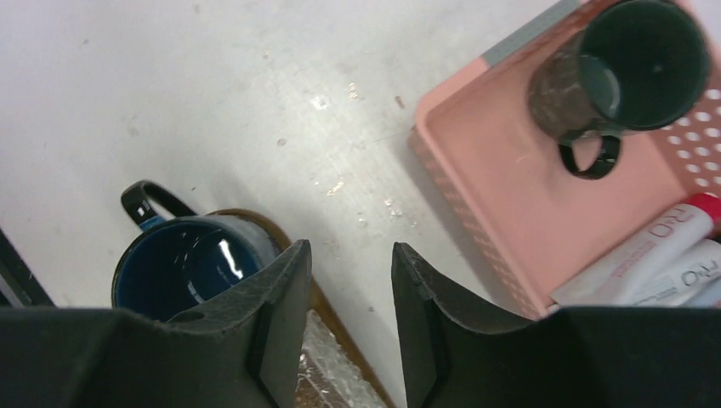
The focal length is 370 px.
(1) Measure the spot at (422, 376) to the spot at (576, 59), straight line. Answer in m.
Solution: 0.250 m
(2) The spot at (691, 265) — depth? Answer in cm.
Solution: 31.3 cm
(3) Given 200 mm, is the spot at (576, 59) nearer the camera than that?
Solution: no
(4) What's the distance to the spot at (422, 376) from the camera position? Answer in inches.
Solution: 3.3 in
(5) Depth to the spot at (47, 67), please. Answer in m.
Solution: 0.312 m
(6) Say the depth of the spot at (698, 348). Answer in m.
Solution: 0.032 m
